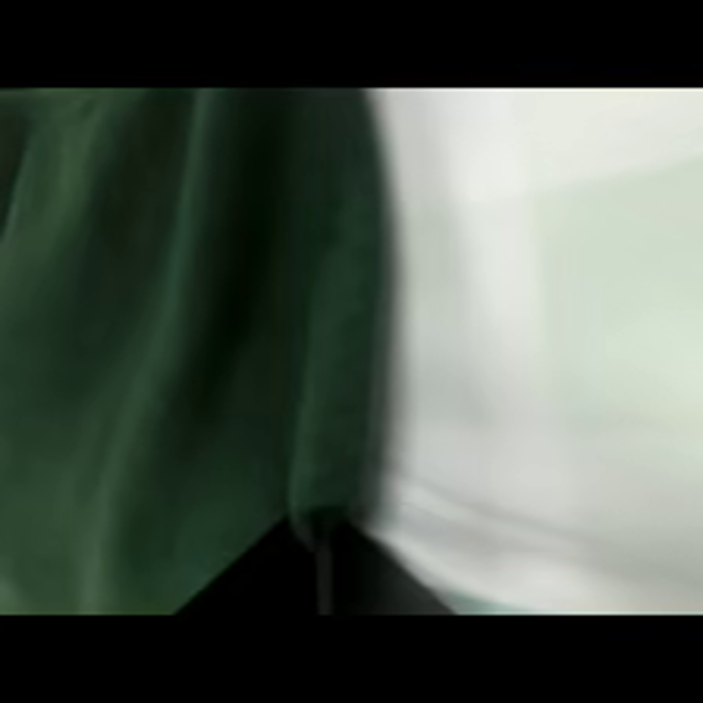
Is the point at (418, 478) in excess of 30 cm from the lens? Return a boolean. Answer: False
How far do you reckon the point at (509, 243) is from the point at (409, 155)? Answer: About 2.5 cm.
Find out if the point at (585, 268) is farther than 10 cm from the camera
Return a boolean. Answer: True
